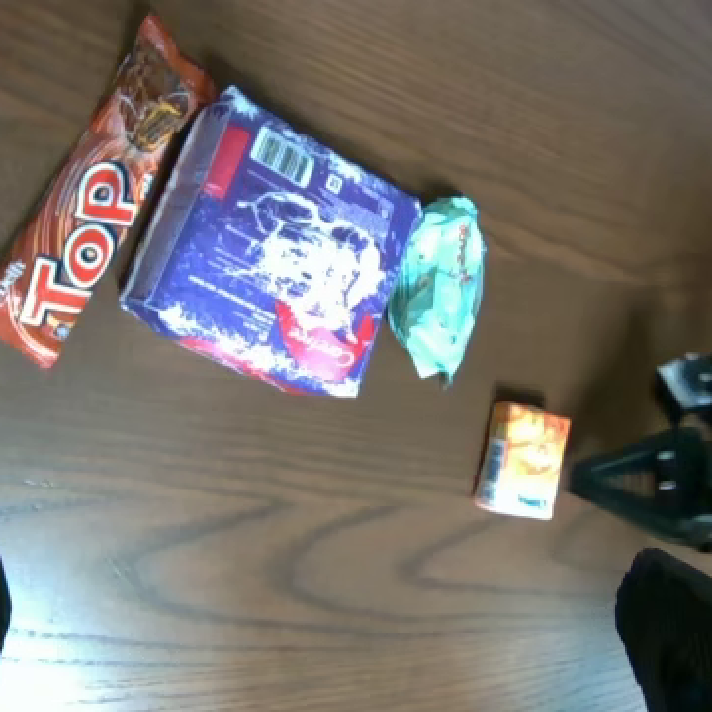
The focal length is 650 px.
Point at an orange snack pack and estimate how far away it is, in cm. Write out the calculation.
Position in the image: (26, 305)
Endpoints: (5, 342), (181, 58)
Span in pixels = sqrt((181 - 5)^2 + (342 - 58)^2) = 334 px
Actual span: about 16.9 cm
Depth = focal length * actual span / span in pixels = 650 * 16.9 / 334 = 32.9 cm
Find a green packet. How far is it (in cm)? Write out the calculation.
Position in the image: (436, 297)
Endpoints: (414, 363), (469, 200)
Span in pixels = sqrt((469 - 414)^2 + (363 - 200)^2) = 172 px
Actual span: about 10.6 cm
Depth = focal length * actual span / span in pixels = 650 * 10.6 / 172 = 40.1 cm
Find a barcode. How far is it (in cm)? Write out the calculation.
Position in the image: (277, 155)
Endpoints: (256, 141), (309, 172)
Span in pixels = sqrt((309 - 256)^2 + (172 - 141)^2) = 61 px
Actual span: about 3.0 cm
Depth = focal length * actual span / span in pixels = 650 * 3.0 / 61 = 32.0 cm
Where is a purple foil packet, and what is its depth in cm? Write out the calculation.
Position in the image: (269, 258)
Endpoints: (163, 197), (388, 296)
Span in pixels = sqrt((388 - 163)^2 + (296 - 197)^2) = 246 px
Actual span: about 12.7 cm
Depth = focal length * actual span / span in pixels = 650 * 12.7 / 246 = 33.6 cm
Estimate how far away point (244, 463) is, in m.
0.381
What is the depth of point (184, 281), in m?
0.303
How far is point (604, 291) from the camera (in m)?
0.511
